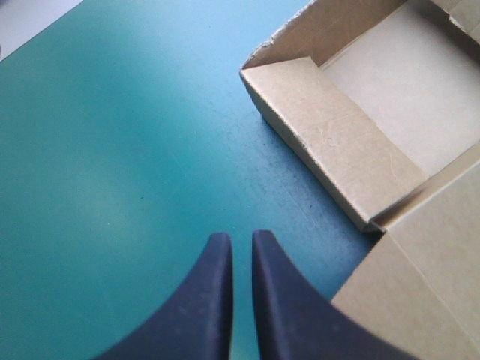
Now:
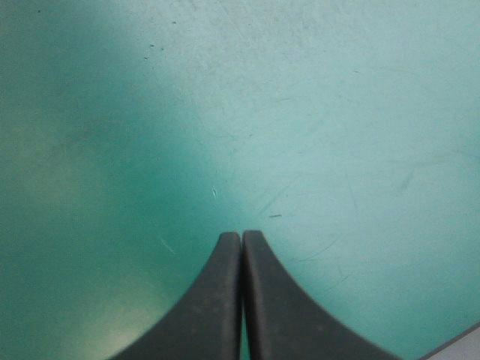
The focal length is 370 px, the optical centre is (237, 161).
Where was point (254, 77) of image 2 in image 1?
[322, 255]
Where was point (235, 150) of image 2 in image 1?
hidden
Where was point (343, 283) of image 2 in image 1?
out of view
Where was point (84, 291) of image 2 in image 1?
out of view
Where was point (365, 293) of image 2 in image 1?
out of view
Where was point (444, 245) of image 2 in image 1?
out of view
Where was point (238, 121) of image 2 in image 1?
hidden
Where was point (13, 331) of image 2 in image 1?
out of view
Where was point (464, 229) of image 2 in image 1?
out of view
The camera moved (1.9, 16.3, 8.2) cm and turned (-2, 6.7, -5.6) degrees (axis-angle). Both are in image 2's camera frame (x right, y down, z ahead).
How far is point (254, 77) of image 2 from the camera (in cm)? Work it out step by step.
Match in image 1: (322, 255)
Lens distortion: small
Without the rotation = (322, 255) rotated by (2, -6.7, 5.6) degrees = (268, 245)
Disparity in y = 245 - 77 = 168 px
Pixels from centre = 245 - 161 = 84 px
Depth = (focal length * move down - pixels from centre * move ahead) / disparity = (370 * 16.3 - 84 * 8.2) / 168 = (6031 - 688.8) / 168 = 5342.2 / 168 = 31.8 cm
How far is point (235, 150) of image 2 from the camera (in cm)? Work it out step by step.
Match in image 1: hidden, so can't triangulate
Depth by eye: about 30.2 cm
